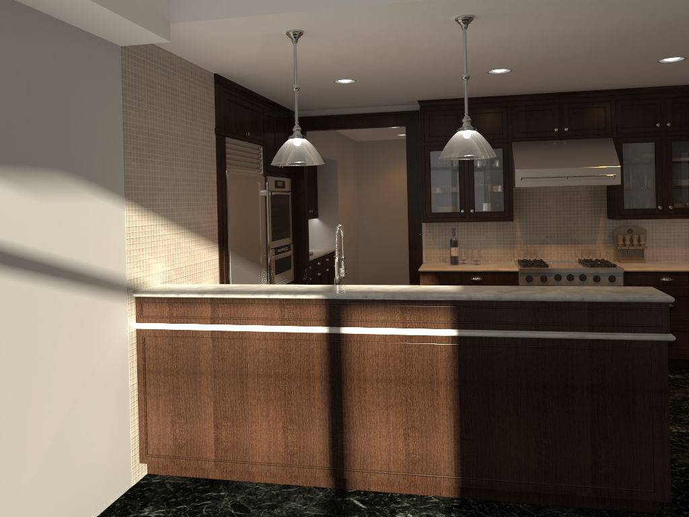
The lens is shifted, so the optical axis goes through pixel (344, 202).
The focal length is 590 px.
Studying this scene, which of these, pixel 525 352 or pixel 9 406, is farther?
pixel 525 352

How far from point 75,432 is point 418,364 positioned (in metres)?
1.74

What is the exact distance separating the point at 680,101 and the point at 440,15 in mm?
3514

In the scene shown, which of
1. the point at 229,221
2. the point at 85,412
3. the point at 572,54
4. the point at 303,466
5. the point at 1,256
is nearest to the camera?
the point at 1,256

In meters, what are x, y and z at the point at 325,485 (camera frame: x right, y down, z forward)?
(-0.10, 1.57, 3.29)

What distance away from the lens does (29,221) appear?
263 cm

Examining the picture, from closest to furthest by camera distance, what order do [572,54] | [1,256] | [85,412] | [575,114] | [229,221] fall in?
[1,256] → [85,412] → [572,54] → [229,221] → [575,114]

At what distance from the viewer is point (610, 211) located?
230 inches

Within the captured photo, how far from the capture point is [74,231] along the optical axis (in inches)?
115

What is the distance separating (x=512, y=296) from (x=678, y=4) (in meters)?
1.80

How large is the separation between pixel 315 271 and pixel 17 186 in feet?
16.3

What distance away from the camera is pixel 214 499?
3187 millimetres

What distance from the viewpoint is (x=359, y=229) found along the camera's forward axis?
10.1m

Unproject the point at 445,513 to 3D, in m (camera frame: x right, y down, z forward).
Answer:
(0.51, 1.57, 2.99)

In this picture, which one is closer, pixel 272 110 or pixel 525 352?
pixel 525 352

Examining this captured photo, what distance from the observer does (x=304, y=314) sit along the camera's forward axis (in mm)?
3237

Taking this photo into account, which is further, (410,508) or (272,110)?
(272,110)

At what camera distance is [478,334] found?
9.91 ft

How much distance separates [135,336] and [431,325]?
1.70m

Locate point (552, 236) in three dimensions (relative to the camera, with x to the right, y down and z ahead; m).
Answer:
(2.14, 0.35, 6.11)

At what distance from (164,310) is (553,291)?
7.03ft

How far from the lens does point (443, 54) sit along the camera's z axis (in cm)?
416

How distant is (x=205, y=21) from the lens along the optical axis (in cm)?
328
